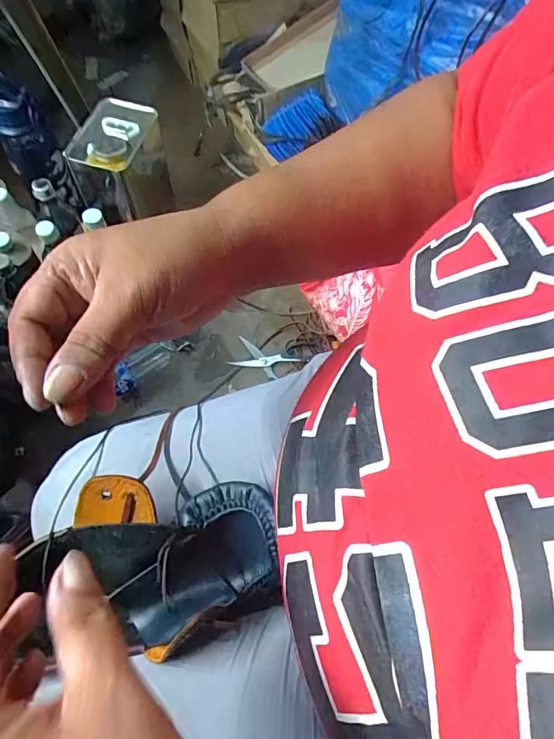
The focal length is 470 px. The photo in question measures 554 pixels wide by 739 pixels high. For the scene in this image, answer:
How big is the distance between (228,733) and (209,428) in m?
0.198

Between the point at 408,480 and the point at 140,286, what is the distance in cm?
14.3

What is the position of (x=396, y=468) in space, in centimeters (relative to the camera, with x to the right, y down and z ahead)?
(4.3, 3.6, 16.9)

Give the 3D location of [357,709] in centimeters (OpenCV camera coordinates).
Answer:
(3.6, 15.1, 20.6)

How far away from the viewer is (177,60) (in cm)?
112.3

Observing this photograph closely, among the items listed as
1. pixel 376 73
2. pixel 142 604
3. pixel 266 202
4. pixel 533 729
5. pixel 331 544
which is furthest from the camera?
pixel 376 73

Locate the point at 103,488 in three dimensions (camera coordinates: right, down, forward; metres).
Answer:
(-0.116, 0.080, 0.311)

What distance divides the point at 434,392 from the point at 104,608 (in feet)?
0.494

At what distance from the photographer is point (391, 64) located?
0.642 metres

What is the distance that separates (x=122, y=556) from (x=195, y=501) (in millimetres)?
65

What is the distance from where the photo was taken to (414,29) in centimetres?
59.7

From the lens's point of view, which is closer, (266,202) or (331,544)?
(331,544)

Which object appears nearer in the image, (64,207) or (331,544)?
(331,544)

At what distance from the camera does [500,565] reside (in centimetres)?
14.0

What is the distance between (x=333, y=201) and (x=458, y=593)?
0.194 m

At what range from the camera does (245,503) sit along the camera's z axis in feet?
1.058

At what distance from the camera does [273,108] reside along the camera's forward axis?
84.7 cm

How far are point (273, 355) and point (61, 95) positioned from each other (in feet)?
2.189

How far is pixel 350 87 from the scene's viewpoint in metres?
0.697

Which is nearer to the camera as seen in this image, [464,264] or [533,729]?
[533,729]

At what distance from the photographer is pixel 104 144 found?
752 millimetres

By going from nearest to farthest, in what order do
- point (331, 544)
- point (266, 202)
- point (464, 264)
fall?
point (464, 264) < point (331, 544) < point (266, 202)

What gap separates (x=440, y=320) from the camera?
0.163m
